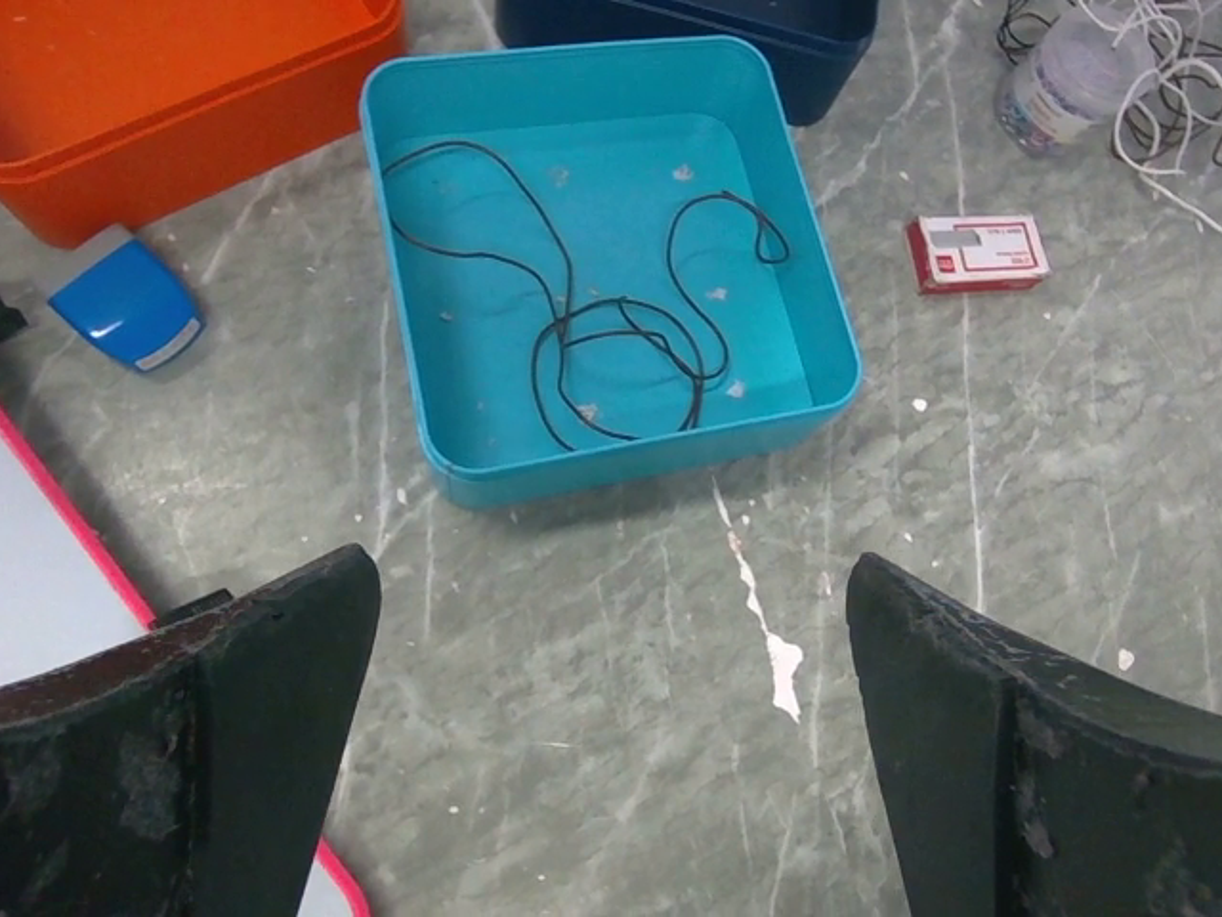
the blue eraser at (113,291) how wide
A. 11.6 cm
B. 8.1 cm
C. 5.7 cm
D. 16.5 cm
C

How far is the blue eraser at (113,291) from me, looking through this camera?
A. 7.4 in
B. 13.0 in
B

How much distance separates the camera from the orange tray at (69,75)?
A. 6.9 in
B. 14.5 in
B

